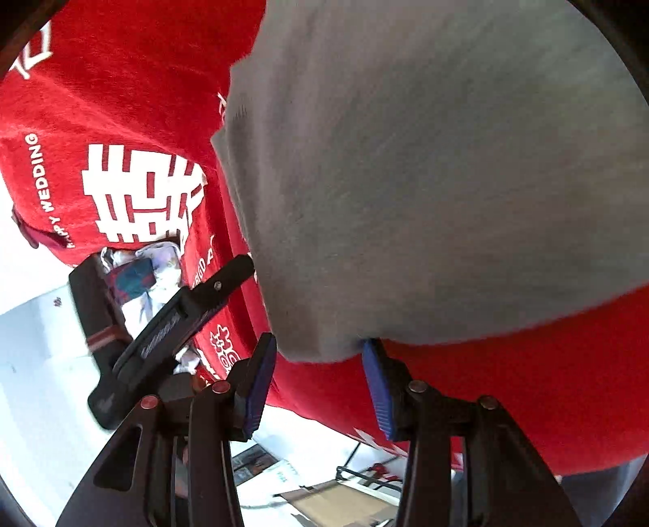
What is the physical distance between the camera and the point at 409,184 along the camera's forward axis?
0.270ft

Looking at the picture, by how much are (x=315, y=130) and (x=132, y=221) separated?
2.047 feet

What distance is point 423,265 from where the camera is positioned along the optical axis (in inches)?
3.43

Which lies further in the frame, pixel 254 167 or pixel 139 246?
pixel 139 246

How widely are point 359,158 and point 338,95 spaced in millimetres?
31

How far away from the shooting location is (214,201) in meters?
0.423

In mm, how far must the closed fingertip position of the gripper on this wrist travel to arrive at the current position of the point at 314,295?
29

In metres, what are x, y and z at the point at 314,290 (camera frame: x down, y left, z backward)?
(0.008, 0.002, -0.141)

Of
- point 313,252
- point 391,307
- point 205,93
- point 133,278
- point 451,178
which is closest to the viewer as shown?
point 451,178

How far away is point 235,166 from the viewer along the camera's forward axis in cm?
16.7

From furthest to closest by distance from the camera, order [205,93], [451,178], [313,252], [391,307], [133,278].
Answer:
[133,278]
[205,93]
[313,252]
[391,307]
[451,178]

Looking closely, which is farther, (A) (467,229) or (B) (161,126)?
(B) (161,126)

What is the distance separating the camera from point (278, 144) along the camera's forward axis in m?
0.126

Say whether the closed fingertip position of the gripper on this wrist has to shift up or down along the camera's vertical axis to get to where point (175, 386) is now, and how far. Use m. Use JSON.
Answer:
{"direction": "down", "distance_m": 0.057}

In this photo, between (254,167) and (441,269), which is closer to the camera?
(441,269)

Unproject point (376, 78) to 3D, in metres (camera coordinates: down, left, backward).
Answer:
(-0.075, -0.022, -0.071)

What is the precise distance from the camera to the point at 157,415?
6.1 cm

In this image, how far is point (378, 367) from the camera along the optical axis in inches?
3.73

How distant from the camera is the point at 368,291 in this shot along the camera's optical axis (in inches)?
4.39

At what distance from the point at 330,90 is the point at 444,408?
13.0 centimetres

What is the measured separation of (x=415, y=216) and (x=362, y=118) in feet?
0.146

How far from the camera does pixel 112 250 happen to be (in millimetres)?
575

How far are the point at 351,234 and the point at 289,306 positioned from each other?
0.077 m

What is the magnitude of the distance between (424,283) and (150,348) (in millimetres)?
173

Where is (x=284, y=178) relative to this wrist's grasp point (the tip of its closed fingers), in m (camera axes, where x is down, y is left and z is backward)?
(-0.091, 0.020, -0.003)

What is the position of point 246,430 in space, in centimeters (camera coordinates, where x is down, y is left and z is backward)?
(4.9, 2.3, -6.6)

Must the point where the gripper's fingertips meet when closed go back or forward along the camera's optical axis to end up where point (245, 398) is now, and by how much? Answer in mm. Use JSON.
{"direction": "back", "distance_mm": 54}
